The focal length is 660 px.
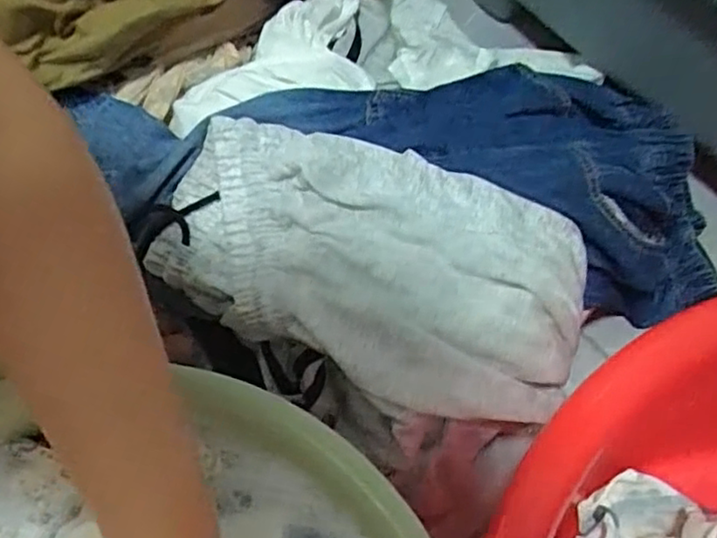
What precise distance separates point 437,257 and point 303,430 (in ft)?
0.448

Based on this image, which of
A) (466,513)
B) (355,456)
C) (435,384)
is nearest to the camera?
(355,456)

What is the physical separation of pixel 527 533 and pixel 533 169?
23.7 cm

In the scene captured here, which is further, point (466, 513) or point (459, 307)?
point (466, 513)

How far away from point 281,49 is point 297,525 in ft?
1.098

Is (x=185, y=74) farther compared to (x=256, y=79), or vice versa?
(x=185, y=74)

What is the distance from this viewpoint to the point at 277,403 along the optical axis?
367mm

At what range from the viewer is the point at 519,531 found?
0.339 meters

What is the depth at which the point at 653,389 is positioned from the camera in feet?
1.145

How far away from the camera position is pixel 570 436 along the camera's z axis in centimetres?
33.3

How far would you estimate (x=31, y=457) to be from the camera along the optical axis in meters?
0.375

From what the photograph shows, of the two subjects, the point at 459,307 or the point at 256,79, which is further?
the point at 256,79

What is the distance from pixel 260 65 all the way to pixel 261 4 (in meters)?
0.079

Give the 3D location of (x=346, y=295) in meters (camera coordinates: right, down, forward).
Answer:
(-0.007, 0.016, 0.403)

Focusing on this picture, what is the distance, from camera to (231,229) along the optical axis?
0.436 metres

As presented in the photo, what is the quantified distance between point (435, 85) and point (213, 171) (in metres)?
0.196

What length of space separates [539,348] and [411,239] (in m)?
0.105

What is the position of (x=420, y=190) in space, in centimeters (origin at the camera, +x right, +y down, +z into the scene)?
(4.1, -5.2, 44.0)

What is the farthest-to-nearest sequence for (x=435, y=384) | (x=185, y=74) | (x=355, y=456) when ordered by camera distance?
(x=185, y=74) → (x=435, y=384) → (x=355, y=456)

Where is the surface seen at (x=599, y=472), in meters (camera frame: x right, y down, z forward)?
(0.162, 0.137, 0.442)

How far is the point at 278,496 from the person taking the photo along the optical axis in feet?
1.222

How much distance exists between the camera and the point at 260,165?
17.12 inches

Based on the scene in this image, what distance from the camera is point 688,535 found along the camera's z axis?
15.95 inches
